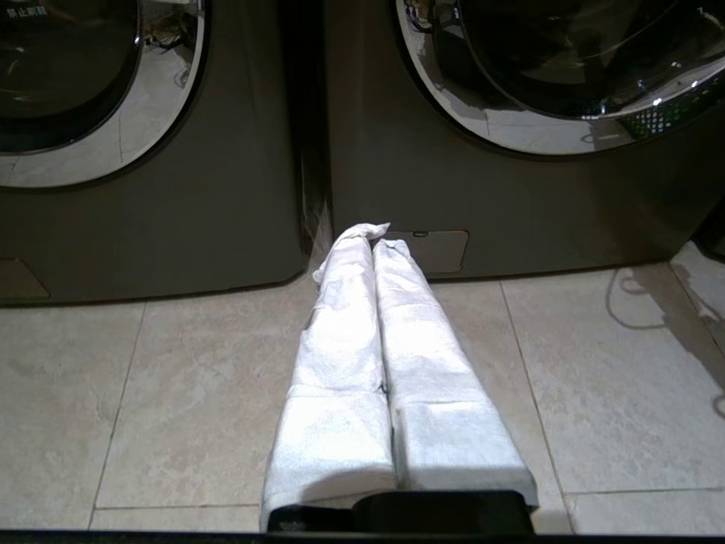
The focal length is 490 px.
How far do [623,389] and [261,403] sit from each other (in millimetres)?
579

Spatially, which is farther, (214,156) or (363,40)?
(214,156)

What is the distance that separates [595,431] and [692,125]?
45.9 cm

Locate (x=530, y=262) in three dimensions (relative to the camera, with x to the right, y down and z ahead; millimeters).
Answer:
(296, -17, 918)

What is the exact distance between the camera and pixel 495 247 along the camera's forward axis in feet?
2.87

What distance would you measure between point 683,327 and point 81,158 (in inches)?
39.08

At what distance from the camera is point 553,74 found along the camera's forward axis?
2.103ft

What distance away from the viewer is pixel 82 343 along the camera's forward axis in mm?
851

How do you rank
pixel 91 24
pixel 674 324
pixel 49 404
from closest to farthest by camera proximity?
pixel 91 24 < pixel 49 404 < pixel 674 324

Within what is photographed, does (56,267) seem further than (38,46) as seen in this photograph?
Yes

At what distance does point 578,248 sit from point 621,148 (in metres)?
0.21

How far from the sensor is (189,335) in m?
0.87

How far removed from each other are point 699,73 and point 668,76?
0.112 feet

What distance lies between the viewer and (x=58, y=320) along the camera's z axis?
0.88m

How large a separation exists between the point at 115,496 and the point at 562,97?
0.83 metres

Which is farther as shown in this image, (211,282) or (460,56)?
(211,282)

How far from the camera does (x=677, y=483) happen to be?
73.3cm

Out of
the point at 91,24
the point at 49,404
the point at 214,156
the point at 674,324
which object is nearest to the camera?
the point at 91,24

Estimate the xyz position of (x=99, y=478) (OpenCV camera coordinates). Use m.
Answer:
(-0.395, 0.310, 0.711)

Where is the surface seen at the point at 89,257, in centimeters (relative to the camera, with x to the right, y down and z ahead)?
(-45.1, -2.5, 78.5)

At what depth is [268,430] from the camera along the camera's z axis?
769 millimetres

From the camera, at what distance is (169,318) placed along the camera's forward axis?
887mm

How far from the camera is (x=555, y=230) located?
0.86 metres
